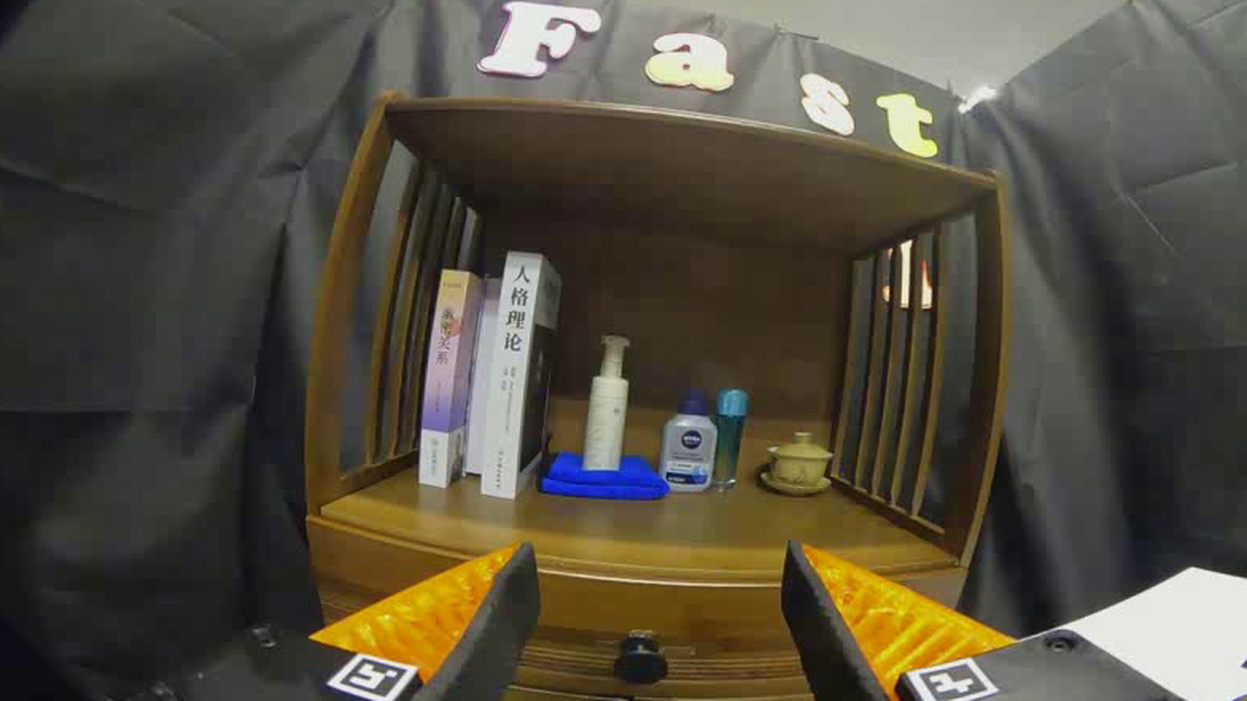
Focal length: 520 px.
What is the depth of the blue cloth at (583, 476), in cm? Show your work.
Physical span ~ 12.7 cm
Opposite edges: (541, 475), (662, 478)
Apparent span = sqrt((662 - 541)**2 + (478 - 475)**2) = 121 px
Distance from the camera = focal length * physical span / apparent span = 520 * 12.7 / 121 = 54.6 cm
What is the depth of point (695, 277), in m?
0.72
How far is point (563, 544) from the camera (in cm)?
36.7
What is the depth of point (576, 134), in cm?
41.8
